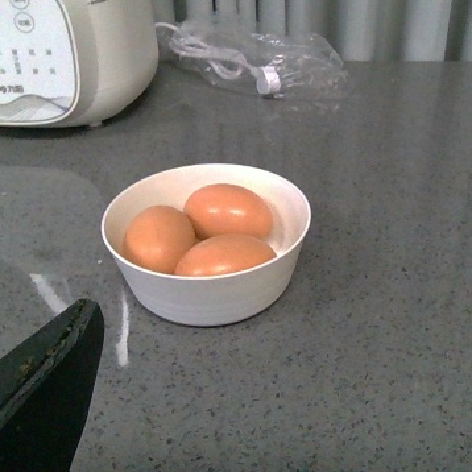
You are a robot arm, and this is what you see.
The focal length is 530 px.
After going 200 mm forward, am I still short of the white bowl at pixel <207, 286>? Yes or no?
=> No
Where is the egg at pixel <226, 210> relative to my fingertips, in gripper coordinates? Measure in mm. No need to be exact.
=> Left: 31 mm, down: 97 mm, forward: 195 mm
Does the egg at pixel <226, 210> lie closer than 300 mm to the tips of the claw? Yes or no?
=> Yes
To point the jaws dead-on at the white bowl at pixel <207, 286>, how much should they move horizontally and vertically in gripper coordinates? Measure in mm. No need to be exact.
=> Left: 35 mm, down: 96 mm
